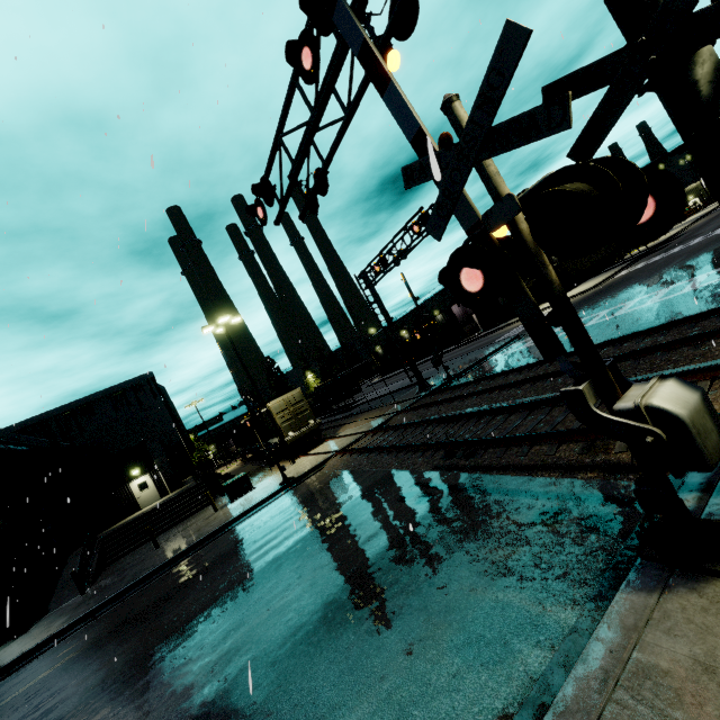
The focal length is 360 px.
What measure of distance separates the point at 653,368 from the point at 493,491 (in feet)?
17.8

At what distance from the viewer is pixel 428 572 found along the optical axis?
19.1 ft

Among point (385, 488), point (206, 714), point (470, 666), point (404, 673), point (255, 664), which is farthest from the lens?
point (385, 488)

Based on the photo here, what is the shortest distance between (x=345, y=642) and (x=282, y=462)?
21.2 m

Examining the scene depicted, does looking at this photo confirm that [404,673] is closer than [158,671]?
Yes

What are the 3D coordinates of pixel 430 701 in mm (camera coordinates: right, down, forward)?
(733, 3558, 3752)

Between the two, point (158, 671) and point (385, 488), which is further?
point (385, 488)

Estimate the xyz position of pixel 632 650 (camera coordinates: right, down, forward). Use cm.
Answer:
(226, 241, 299)

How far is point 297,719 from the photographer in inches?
172

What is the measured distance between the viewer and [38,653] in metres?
12.1

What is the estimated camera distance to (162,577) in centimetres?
1357

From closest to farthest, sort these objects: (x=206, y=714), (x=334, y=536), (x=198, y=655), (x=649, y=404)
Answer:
(x=649, y=404)
(x=206, y=714)
(x=198, y=655)
(x=334, y=536)

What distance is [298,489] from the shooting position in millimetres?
16031

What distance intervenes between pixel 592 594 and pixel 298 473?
52.1 feet

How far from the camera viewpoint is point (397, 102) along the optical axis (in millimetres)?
4195

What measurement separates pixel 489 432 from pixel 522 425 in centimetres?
98

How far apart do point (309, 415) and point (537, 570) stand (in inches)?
843

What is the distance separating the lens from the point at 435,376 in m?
28.2

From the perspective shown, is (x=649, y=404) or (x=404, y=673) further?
(x=404, y=673)

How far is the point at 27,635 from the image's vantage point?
14531 millimetres

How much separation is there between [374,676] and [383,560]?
2.44m

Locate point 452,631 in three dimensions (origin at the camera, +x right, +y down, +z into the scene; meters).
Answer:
(1.15, 3.36, 4.45)

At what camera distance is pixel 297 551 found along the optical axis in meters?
9.36
